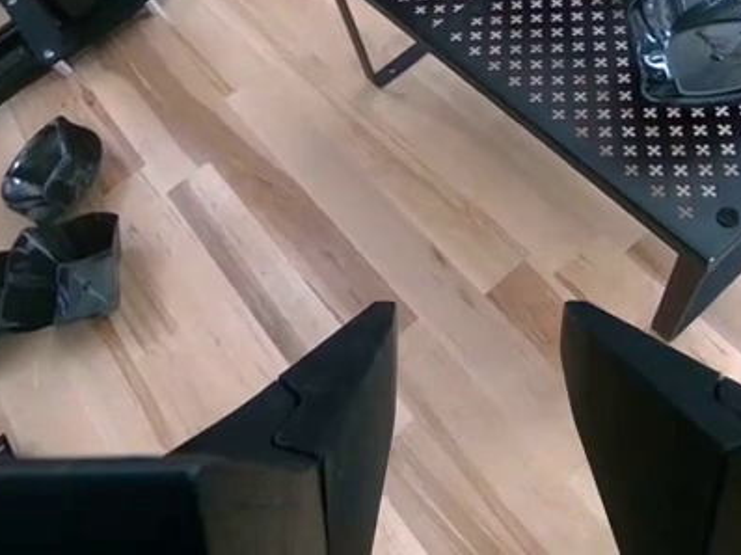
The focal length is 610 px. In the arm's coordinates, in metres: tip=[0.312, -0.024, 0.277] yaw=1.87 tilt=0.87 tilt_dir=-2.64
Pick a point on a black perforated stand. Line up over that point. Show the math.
Black perforated stand: pixel (714, 170)
Where the gripper would land: (561, 475)
Gap right in the picture ≈ 0.089 m
Gap up in the picture ≈ 0.118 m
Picture right, in the arm's axes = (cos(yaw), sin(yaw)) = (cos(1.87), sin(1.87)) = (-0.295, 0.956)
Picture up, in the arm's axes = (-sin(yaw), cos(yaw)) = (-0.956, -0.295)
Move = gap right · picture right + gap up · picture up = 0.089 · (-0.295, 0.956) + 0.118 · (-0.956, -0.295) = (-0.139, 0.050) m
New position = tip + move = (0.312, -0.024) + (-0.139, 0.050) = (0.173, 0.026) m
Distance to move = √((-0.139)² + 0.050²) = 0.148 m
Already lined up (within 0.02 m)? 0.148 ≥ 0.02, so no
